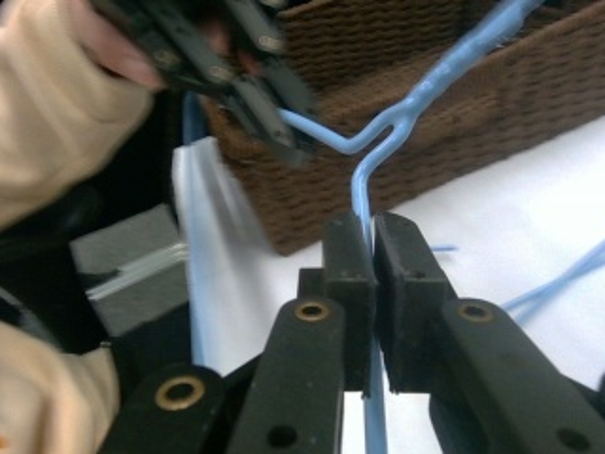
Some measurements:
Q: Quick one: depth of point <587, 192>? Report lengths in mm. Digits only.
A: 325
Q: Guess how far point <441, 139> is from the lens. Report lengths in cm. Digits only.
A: 34.3
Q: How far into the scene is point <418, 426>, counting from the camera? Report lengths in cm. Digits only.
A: 24.2
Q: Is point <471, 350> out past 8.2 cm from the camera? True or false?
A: false
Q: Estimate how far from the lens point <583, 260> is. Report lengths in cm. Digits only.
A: 28.4
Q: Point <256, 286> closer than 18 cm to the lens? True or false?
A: false
